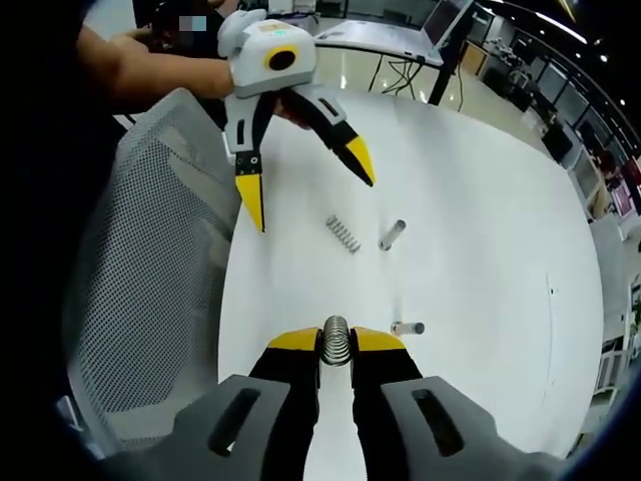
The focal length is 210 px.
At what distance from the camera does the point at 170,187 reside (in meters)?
0.191

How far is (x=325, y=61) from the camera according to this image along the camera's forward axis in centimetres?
209.1

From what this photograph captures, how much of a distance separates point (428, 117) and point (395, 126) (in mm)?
119

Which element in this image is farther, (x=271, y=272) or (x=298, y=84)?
(x=271, y=272)

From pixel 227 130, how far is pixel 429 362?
327 millimetres

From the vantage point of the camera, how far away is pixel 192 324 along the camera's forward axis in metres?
0.205

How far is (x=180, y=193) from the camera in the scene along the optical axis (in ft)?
0.679

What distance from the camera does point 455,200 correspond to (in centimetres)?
30.3

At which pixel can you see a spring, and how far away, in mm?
(338,342), 107 mm

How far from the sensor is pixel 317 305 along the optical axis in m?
0.230

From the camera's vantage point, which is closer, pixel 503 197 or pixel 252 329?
pixel 252 329

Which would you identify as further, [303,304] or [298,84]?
[303,304]

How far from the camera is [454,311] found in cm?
23.1

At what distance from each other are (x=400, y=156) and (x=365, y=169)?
185 mm

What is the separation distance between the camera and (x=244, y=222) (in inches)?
10.52

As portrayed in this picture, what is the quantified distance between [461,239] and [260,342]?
0.304 meters

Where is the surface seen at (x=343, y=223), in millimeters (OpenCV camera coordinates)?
(19, -18, 273)

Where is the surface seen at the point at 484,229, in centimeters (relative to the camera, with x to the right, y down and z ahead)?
(25.9, -1.3, 28.5)
